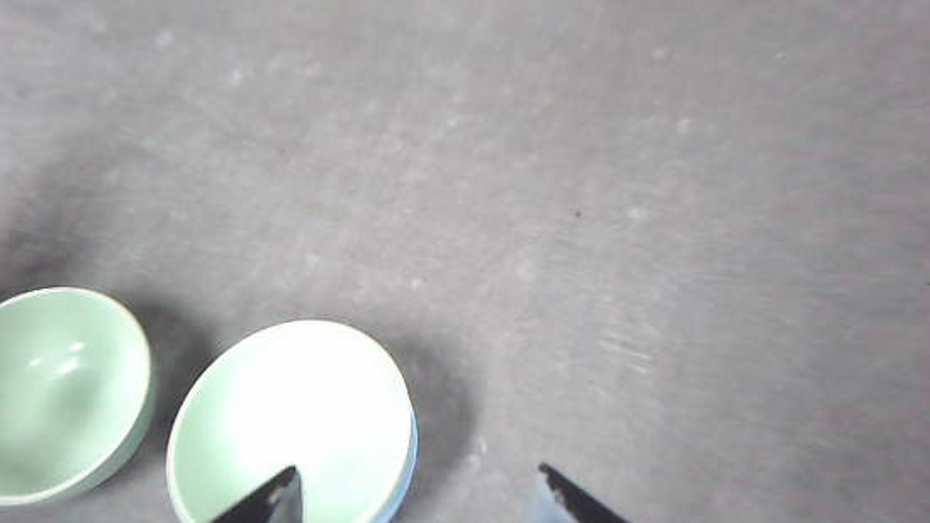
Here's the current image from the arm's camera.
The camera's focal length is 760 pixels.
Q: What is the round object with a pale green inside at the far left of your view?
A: It is a bowl, partly cut off by the edge of the photo.
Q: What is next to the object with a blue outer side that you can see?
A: A pale green bowl is to the left of it.
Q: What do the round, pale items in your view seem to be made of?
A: They seem to be made of a smooth, glossy material such as ceramic or plastic.
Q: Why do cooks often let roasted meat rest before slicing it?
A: Resting helps the meat keep more of its juices when it is cut.
Q: How big is the sideways gap from the hand to the lone bowl at <34, 393>, and which way? Answer in a sentence.
A: I'd say 9.7 inches left.
Q: Give the depth of the lone bowl at <34, 393> relative to the camera. Tell me briefly.
A: Maybe 19.5 inches.
